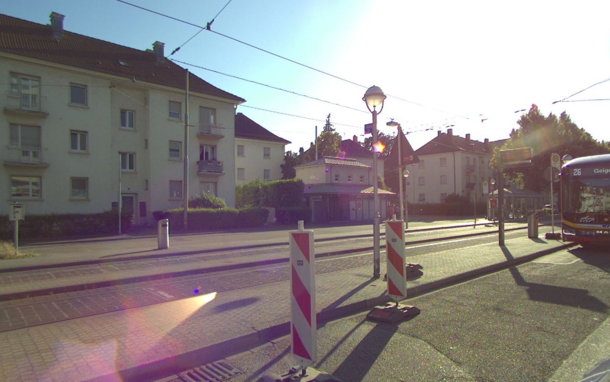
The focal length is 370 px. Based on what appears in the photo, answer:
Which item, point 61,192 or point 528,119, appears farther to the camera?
point 528,119

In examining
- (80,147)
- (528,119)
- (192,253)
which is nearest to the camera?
(192,253)

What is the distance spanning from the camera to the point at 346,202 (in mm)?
35187

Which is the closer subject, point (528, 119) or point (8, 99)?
point (8, 99)

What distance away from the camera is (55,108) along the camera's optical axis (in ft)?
73.1

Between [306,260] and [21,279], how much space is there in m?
6.87

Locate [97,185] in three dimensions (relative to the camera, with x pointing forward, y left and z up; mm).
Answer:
(23705, 13628, 381)

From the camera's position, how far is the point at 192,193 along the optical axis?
93.0ft

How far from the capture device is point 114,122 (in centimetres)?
2515

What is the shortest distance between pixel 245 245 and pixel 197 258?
10.7 ft

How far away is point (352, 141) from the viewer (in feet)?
259

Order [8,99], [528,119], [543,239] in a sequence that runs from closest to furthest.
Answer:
[543,239]
[8,99]
[528,119]

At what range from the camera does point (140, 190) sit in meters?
26.2

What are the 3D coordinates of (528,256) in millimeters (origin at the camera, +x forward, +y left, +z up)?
(10620, -6223, -1777)

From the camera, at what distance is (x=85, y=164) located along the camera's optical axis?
2328cm

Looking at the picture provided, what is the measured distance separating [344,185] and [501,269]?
27204 mm

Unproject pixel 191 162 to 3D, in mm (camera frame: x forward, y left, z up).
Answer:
(28327, 8838, 2131)

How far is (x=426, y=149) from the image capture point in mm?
66895

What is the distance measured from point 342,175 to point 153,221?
18648 millimetres

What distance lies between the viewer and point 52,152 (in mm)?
22054

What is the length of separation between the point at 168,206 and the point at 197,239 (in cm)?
1077

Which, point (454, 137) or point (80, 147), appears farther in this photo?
point (454, 137)

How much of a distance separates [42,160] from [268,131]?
32.8 m
